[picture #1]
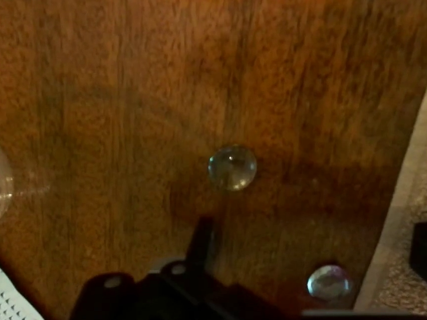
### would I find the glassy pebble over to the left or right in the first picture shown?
right

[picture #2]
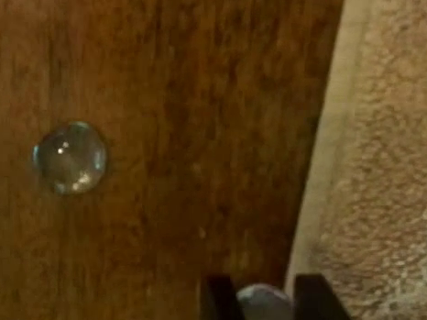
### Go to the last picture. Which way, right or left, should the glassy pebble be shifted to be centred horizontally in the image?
right

